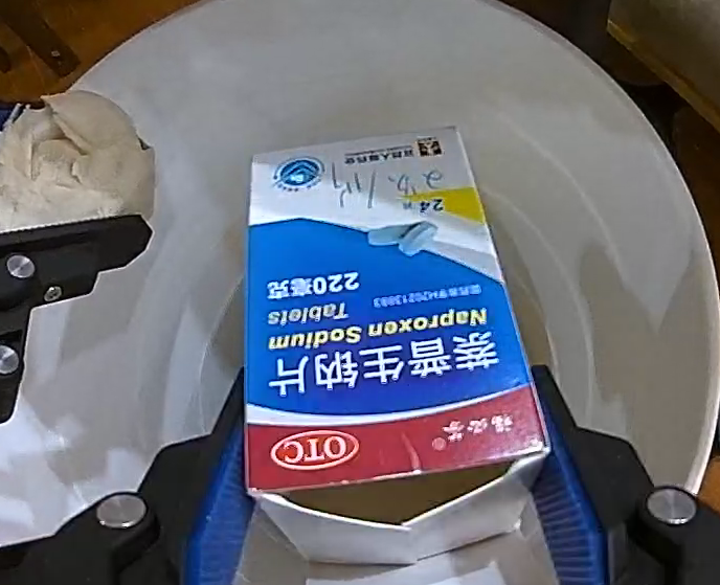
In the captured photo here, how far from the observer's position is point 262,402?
9.9 cm

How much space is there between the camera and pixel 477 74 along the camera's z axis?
0.710ft

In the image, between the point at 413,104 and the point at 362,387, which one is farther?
the point at 413,104

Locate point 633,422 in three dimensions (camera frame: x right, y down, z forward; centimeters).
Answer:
(8.1, 4.0, 17.8)

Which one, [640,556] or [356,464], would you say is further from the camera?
[356,464]

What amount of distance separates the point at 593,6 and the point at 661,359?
0.473 m

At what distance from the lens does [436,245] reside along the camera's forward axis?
11.3 centimetres

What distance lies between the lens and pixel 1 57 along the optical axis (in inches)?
45.92

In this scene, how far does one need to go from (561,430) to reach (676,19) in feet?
1.905

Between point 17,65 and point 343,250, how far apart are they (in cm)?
136.9

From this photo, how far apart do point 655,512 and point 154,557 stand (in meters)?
0.064

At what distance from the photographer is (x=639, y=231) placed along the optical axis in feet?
0.598

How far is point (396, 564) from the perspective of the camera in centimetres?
11.0

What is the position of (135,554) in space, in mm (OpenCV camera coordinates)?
(-29, 34, 75)

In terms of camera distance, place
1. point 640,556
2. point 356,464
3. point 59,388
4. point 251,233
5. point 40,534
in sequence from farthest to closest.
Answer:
point 59,388, point 40,534, point 251,233, point 356,464, point 640,556

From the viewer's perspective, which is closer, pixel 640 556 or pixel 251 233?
pixel 640 556

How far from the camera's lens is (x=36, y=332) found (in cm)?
25.5

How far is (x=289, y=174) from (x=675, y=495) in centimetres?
9.1

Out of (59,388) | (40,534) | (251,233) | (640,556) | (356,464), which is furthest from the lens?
(59,388)

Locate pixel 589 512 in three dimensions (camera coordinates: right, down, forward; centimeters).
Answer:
(3.0, 3.0, 7.9)

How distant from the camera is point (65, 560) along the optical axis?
68 millimetres

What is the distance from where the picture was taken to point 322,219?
0.119 metres

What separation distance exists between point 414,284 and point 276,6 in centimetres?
16.1
